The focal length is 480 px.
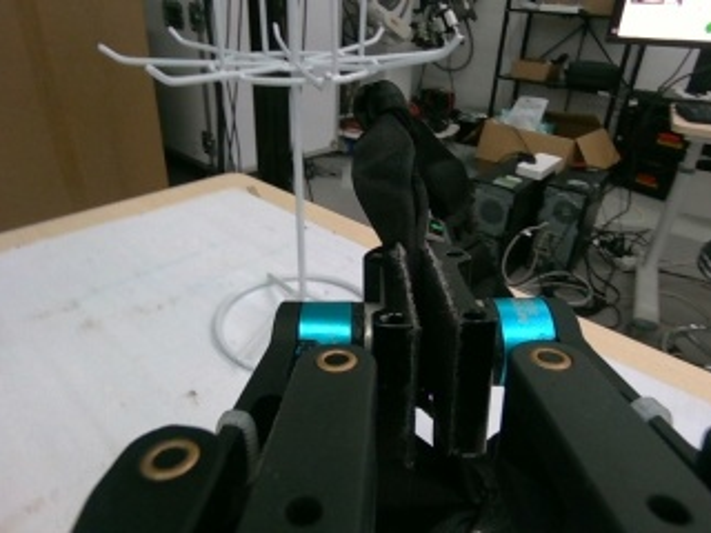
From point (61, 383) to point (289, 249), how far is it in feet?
0.813

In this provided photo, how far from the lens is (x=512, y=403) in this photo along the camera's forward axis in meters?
0.070

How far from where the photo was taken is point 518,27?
3016mm

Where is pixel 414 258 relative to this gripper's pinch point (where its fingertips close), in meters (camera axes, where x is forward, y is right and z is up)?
(0.002, 0.004, 0.008)

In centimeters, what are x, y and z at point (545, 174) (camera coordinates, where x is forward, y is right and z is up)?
(163.6, 64.9, 31.5)

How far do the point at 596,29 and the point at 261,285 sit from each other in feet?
10.253

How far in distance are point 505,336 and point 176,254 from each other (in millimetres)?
466

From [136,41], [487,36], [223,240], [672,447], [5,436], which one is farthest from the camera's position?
[487,36]

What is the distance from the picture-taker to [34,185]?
1.764 m

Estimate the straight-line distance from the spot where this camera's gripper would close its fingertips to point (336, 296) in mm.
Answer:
328

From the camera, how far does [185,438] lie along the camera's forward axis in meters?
0.057

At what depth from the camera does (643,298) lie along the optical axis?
1538 mm

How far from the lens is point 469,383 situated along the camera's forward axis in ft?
0.275

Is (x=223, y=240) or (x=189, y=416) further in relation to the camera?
(x=223, y=240)

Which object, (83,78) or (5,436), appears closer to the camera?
(5,436)

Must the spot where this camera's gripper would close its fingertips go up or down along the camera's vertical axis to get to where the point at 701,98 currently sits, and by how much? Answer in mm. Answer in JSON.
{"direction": "up", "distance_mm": 483}

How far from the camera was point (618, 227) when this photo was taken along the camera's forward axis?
218.3cm

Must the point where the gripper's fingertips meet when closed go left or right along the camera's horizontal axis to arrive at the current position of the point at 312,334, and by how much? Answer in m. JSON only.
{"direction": "left", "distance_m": 0.018}

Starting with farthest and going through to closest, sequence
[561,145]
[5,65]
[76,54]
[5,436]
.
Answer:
[561,145] > [76,54] > [5,65] > [5,436]

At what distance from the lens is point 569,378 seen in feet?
0.212

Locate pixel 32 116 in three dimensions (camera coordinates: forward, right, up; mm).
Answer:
(1668, -1115, 518)

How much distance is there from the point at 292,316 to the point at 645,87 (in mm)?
3217

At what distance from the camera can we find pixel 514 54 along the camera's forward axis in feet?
10.144

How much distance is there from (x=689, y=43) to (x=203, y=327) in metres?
1.576

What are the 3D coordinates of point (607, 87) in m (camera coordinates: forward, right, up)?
(2.609, 1.381, 0.980)

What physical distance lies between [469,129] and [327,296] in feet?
9.667

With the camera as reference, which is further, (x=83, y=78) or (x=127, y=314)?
(x=83, y=78)
